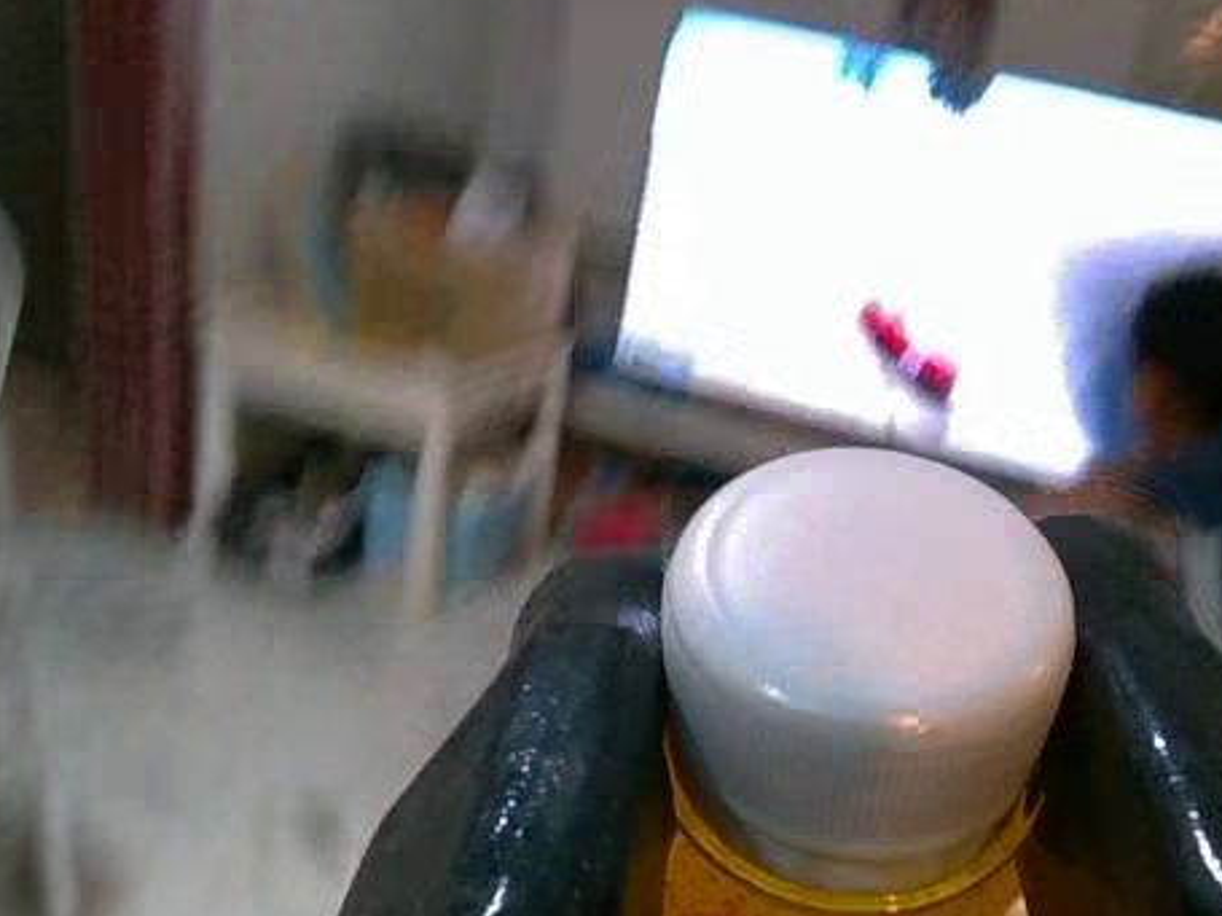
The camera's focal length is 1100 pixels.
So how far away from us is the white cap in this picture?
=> The camera is 7.0 cm from the white cap.
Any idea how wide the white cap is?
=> Probably around 2.5 cm.
